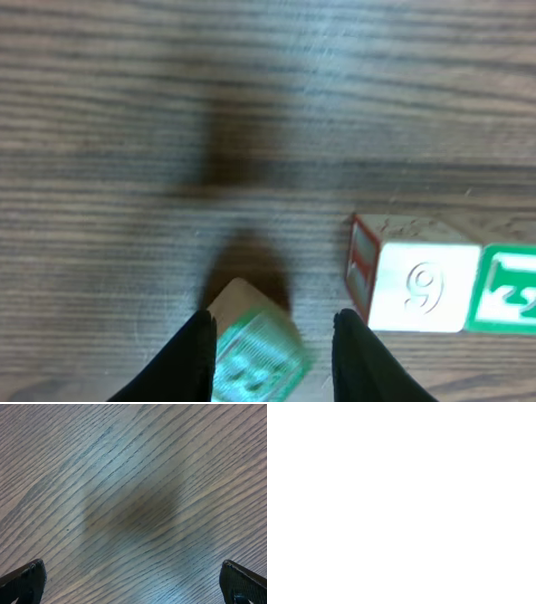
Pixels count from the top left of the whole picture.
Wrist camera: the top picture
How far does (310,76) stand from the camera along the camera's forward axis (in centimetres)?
11.9

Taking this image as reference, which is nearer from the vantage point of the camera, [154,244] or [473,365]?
[154,244]

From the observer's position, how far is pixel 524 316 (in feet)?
0.365

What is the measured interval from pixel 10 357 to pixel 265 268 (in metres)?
0.106

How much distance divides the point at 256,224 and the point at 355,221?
0.117 ft

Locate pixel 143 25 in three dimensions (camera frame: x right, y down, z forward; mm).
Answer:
(-39, -55, 112)

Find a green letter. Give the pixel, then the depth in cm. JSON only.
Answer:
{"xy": [520, 292], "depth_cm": 10.9}

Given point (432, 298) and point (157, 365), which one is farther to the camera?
point (432, 298)

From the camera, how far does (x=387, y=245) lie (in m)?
0.103

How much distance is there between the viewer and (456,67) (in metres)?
0.120

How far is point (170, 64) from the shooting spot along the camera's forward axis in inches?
4.56

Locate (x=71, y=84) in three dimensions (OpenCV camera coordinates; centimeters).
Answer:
(-6.3, -3.7, 11.6)

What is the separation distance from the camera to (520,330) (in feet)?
0.369

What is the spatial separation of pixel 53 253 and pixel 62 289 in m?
0.015

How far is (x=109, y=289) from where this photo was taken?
0.444 feet

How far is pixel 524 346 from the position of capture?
0.497 ft

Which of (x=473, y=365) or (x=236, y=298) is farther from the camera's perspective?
(x=473, y=365)
